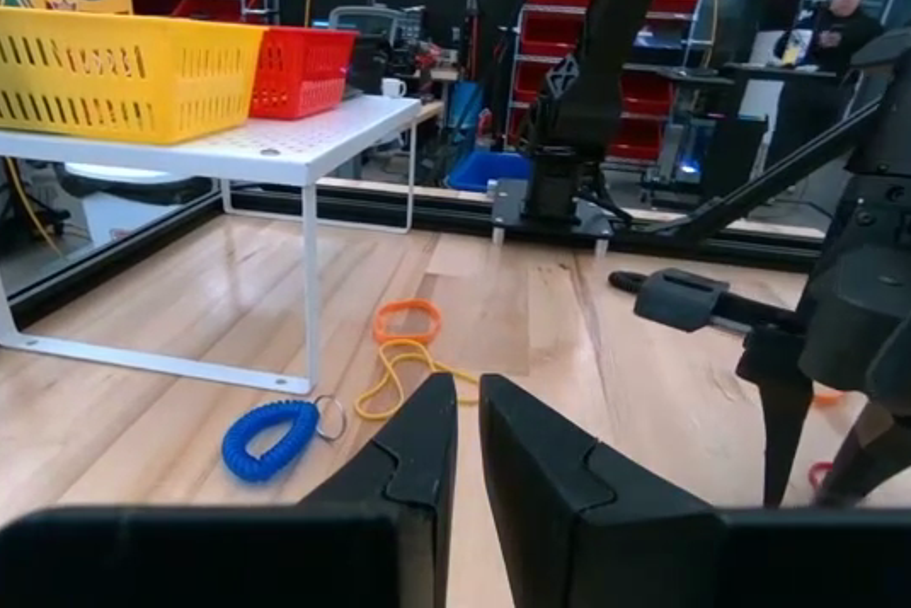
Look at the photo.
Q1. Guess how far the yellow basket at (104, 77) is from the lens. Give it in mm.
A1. That's 252 millimetres.

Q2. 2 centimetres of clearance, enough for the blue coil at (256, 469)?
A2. No.

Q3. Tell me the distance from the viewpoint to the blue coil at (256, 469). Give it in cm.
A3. The depth is 25.6 centimetres.

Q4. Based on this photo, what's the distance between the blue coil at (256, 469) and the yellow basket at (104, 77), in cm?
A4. Around 19.4 centimetres, point to point.

